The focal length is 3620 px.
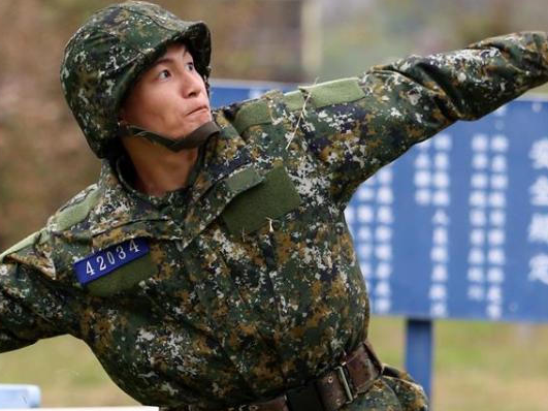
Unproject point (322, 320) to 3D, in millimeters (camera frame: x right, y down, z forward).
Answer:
(117, 278, 8749)

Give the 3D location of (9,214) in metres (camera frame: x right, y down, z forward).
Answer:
(-2.93, 0.10, 40.19)

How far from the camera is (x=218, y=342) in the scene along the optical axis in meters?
8.70

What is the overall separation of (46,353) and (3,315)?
1019 inches

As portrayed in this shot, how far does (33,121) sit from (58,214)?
101 feet

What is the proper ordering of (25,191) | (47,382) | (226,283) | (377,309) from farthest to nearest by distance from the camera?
(25,191) > (47,382) > (377,309) > (226,283)

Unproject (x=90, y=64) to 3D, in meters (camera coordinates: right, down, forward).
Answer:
(-0.45, -0.34, 8.86)

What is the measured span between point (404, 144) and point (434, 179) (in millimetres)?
6909

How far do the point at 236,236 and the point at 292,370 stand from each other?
359mm

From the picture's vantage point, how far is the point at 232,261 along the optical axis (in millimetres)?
8702

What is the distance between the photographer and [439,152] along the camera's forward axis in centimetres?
1587

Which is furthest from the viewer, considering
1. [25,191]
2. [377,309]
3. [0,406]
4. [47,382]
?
[25,191]

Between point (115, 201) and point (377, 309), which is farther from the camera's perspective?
point (377, 309)

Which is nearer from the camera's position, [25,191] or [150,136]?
[150,136]

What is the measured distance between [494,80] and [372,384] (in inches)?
32.7

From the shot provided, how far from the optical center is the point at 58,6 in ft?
132

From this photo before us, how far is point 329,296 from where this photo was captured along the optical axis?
8787 mm

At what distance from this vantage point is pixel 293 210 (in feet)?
28.8

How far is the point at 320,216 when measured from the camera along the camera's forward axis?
29.1 feet

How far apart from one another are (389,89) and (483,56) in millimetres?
259

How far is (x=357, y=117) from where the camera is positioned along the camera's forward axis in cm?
893

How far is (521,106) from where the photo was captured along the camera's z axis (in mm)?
15558

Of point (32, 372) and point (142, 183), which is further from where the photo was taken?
point (32, 372)
